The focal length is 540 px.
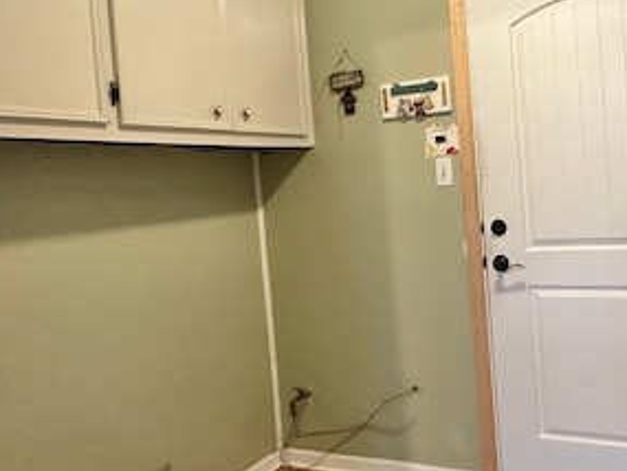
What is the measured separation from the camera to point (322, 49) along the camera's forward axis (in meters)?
2.34

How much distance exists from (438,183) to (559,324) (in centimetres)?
71

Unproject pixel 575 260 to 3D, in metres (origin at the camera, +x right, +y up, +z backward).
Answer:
(0.96, -0.09, -1.82)

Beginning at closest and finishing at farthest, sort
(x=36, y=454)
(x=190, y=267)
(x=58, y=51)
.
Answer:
(x=58, y=51) → (x=36, y=454) → (x=190, y=267)

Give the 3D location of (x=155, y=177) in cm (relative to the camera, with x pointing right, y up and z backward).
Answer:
(-53, 23, -220)

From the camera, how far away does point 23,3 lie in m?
1.52

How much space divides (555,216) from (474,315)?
20.1 inches

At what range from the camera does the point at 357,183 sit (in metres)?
2.32

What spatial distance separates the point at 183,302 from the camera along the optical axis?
2286 mm

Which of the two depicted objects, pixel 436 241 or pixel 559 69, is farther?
pixel 436 241

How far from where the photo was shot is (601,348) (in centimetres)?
180

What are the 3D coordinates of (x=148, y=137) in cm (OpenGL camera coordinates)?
(-46, 31, -182)

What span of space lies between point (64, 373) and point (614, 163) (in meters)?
1.88

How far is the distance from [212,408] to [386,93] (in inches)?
56.4

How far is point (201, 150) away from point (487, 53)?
3.94 feet

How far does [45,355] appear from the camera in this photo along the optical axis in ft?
6.19

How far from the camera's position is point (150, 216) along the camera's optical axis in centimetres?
219

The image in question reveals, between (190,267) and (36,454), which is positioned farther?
(190,267)

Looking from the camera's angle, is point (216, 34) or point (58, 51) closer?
point (58, 51)

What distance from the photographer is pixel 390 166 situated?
222 cm

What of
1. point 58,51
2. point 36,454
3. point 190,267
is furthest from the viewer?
point 190,267

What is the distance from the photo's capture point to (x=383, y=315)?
2.33 m

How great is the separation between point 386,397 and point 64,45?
67.0 inches
